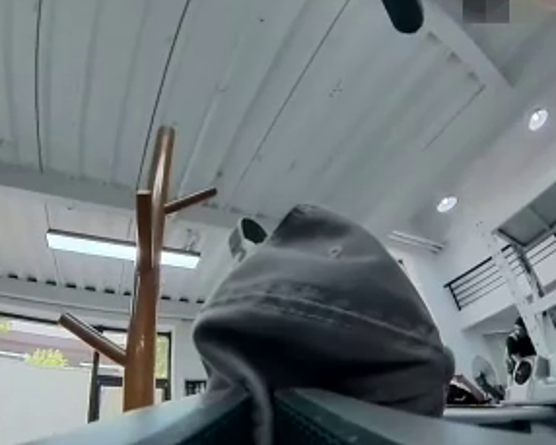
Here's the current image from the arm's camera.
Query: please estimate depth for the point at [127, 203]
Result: 2.07 m
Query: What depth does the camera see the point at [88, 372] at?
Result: 3.02 m
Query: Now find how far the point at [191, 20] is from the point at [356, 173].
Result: 1.67 m
